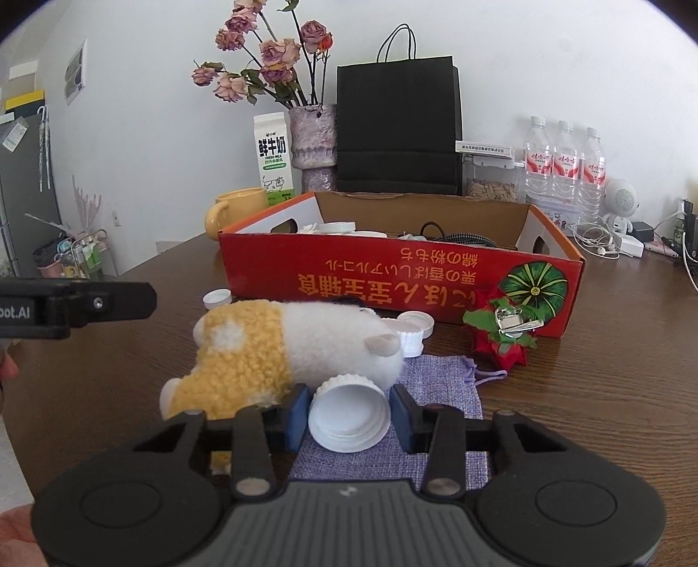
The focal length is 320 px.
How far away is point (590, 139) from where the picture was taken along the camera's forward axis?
450 mm

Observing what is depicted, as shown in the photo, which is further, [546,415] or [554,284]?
[554,284]

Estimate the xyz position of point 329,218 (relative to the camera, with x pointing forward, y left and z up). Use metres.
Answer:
(0.485, 0.032, 0.149)

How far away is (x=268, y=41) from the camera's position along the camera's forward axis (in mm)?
448

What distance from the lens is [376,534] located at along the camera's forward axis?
44 mm

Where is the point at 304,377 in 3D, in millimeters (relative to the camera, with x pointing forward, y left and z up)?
(161, 23, -31)

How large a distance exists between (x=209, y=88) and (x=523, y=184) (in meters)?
0.93

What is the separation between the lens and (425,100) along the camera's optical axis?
501 mm

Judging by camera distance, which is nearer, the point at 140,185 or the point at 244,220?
the point at 244,220

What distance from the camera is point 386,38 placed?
0.53 m

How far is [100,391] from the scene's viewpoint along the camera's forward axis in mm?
204

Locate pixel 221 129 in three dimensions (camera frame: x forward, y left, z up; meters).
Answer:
(0.825, 0.395, 0.571)

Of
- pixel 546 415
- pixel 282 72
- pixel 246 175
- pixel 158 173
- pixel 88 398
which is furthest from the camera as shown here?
pixel 158 173

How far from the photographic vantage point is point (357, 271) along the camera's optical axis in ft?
0.86

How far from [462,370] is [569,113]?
651 millimetres

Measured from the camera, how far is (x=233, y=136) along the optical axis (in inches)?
32.38

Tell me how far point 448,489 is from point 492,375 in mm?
157

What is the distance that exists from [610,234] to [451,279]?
0.45 m

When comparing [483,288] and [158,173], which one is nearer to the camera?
[483,288]

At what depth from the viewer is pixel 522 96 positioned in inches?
19.32

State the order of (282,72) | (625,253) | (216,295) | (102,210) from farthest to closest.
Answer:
(102,210) → (282,72) → (625,253) → (216,295)

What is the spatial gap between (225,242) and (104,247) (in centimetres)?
168.3

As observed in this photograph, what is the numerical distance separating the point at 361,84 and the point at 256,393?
0.64 metres
